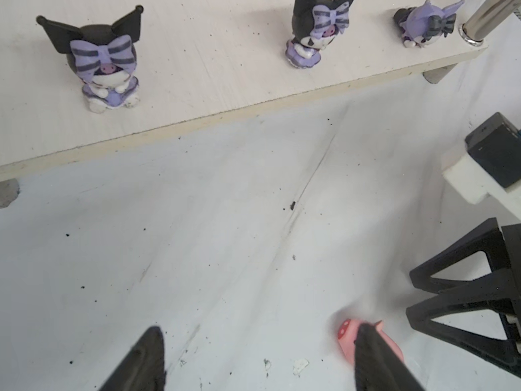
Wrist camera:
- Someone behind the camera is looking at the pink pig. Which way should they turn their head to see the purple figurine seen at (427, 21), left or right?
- right
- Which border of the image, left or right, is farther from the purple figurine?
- left
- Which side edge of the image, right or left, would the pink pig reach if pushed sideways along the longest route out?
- left
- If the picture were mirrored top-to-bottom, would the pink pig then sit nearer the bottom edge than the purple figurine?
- no
